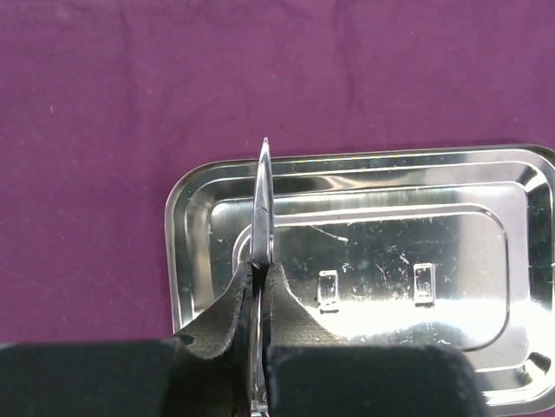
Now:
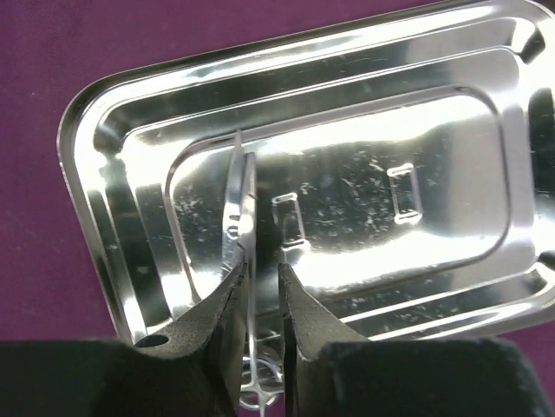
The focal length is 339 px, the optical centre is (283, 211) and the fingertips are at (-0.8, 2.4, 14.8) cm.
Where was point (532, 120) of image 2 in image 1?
[531, 241]
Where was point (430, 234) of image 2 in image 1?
[440, 320]
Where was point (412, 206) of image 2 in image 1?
[428, 295]
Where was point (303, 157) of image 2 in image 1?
[348, 243]
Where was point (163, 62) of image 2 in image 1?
[246, 158]
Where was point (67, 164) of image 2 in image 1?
[168, 220]
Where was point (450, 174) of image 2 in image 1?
[462, 274]
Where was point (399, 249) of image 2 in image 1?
[414, 329]
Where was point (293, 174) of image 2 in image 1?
[338, 255]
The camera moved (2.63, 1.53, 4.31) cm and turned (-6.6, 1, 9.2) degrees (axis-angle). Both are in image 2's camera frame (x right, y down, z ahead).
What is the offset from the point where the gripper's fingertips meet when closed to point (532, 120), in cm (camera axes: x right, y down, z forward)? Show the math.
In image 1: (531, 241)
Lens distortion: small
Corrected for the turn = (531, 241) rotated by (6.6, -1, -9.2) degrees = (521, 163)
Shift in y = 163 - 120 = 43 px
Pixels from centre = 163 - 211 = -48 px
Depth = (focal length · move down - pixels from centre · move ahead) / shift = (339 · 1.53 - (-48) · 4.31) / 43 = (518.67 - (-206.88)) / 43 = 725.55 / 43 = 16.9 cm
Right of the camera ≈ 12.6 cm
Down from the camera ≈ -4.6 cm
Offset = (right, down, depth) - fingertips = (12.6, -4.6, 16.9) - (-0.8, 2.4, 14.8) = (13.4, -7.0, 2.1) cm
Between the fingers? no
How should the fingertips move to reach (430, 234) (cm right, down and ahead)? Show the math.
In image 1: (440, 320)
Lens distortion: small
Corrected for the turn = (440, 320) rotated by (6.6, -1, -9.2) degrees = (441, 253)
Shift in y = 253 - 234 = 19 px
Pixels from centre = 253 - 211 = 42 px
Depth = (focal length · move down - pixels from centre · move ahead) / shift = (339 · 1.53 - 42 · 4.31) / 19 = (518.67 - 181.02) / 19 = 337.65 / 19 = 17.8 cm
Right of the camera = (x - centre x) · depth / focal length = (430 - 283) · 17.8 / 339 = 7.7 cm
Down from the camera = (y - centre y) · depth / focal length = (234 - 211) · 17.8 / 339 = 1.2 cm
Offset = (right, down, depth) - fingertips = (7.7, 1.2, 17.8) - (-0.8, 2.4, 14.8) = (8.5, -1.2, 3.0) cm
Between the fingers? no
